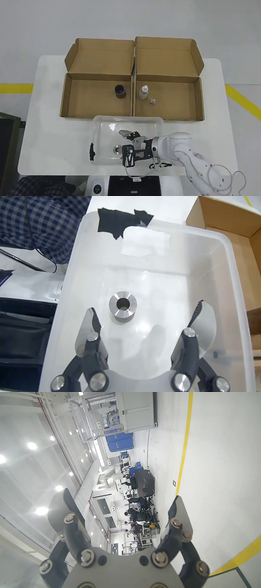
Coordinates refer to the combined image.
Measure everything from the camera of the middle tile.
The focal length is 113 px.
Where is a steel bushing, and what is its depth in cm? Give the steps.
Position in the image: (123, 306)
Endpoints: (109, 306), (136, 306)
Size in pixels = 136 − 109 = 27 px
Physical size ≈ 3.7 cm
Depth = focal length × physical size ÷ size in pixels = 113 × 3.7 ÷ 27 = 15.5 cm
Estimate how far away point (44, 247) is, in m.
0.382
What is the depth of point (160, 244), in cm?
16.7
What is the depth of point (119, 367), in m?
0.178
